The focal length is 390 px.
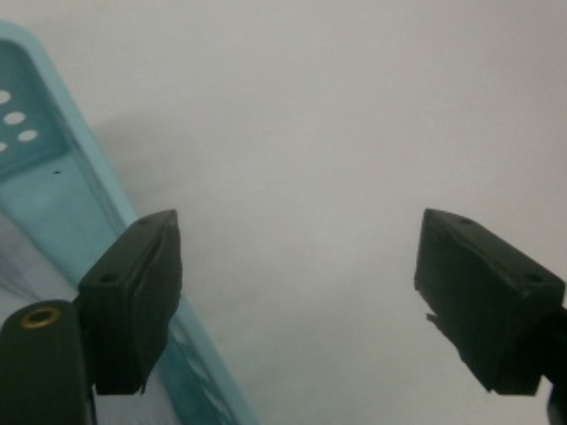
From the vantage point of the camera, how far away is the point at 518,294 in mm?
70

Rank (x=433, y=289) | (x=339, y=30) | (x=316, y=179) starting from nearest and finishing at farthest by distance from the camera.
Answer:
(x=433, y=289), (x=316, y=179), (x=339, y=30)

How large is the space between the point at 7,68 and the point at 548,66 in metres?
0.395

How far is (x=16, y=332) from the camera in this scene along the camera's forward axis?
0.192 ft

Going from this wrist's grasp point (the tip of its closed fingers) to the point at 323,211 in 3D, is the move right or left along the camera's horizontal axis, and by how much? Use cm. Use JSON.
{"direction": "right", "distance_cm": 2.2}

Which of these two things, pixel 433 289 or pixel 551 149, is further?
pixel 551 149

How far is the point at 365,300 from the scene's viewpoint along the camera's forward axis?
0.771ft

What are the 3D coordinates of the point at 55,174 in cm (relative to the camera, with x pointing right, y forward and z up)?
(-12.2, 19.9, 2.1)

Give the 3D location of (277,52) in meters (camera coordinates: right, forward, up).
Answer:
(-0.005, 0.265, 0.111)

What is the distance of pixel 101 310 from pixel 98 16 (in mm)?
236

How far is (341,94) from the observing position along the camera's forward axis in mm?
271

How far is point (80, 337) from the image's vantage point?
0.060 m

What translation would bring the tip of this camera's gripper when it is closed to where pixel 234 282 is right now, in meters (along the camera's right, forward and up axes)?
(-0.030, 0.101, -0.032)

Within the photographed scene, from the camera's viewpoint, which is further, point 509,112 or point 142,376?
point 509,112

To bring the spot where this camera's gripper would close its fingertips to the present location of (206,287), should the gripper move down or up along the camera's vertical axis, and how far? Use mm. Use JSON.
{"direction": "down", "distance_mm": 34}

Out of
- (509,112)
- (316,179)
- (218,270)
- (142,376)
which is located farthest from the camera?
(509,112)

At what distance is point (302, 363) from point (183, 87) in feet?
0.590

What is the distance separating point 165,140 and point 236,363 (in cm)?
13.3

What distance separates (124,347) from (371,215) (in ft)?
0.671

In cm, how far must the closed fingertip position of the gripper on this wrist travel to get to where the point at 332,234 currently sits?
12.9

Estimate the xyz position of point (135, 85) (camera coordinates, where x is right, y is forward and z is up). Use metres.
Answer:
(-0.090, 0.229, 0.077)

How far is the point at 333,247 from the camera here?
0.781 feet

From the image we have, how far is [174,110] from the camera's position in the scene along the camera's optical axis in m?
0.232

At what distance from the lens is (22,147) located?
7.27 inches

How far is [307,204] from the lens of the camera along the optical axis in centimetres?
24.1

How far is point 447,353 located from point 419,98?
17.8 cm

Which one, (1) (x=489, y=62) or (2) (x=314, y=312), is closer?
(2) (x=314, y=312)
